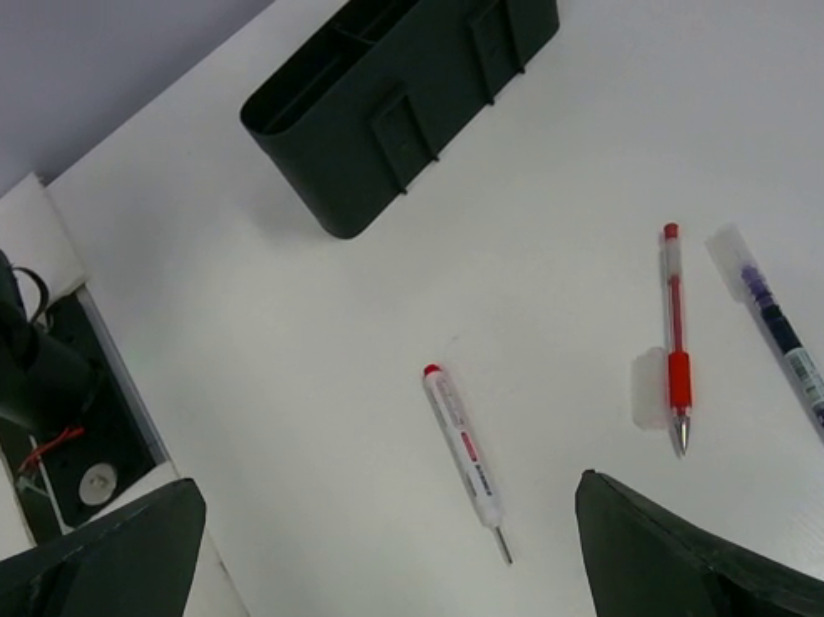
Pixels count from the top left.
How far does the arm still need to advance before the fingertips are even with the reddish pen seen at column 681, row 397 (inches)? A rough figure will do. about 5 inches
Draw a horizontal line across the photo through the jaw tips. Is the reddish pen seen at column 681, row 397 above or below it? above
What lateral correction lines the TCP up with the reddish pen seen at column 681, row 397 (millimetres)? right by 141 millimetres
